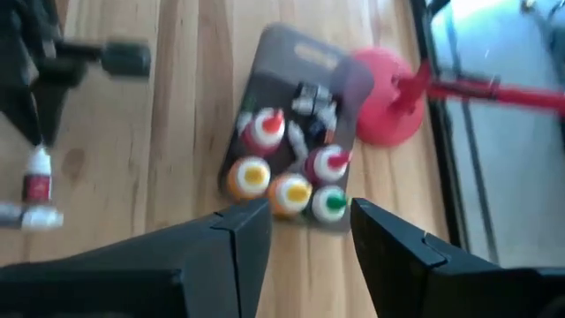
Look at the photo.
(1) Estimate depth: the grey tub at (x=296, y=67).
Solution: about 35.5 cm
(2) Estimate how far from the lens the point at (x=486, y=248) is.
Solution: about 162.2 cm
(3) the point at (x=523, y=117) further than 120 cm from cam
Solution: yes
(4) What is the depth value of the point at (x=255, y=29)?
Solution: about 37.9 cm
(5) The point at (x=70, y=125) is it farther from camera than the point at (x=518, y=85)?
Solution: no
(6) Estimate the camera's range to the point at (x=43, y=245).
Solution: about 25.0 cm
